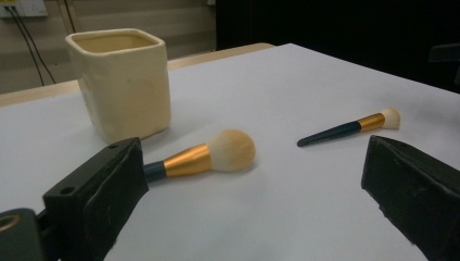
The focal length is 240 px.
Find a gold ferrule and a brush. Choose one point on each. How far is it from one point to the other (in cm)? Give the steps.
Gold ferrule: pixel (190, 162), depth ≈ 23.1 cm
Brush: pixel (224, 154), depth ≈ 23.5 cm
Offset in the image plane ≈ 3.4 cm
Depth offset = 23.5 − 23.1 = 0.4 cm
Distance = √(offset in the image plane² + depth offset²) = √(3.4² + 0.4²) = 3.4 cm
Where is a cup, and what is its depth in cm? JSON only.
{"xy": [118, 59], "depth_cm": 21.5}
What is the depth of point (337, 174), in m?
0.261
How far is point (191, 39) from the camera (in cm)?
174.5
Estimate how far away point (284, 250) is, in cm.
18.5
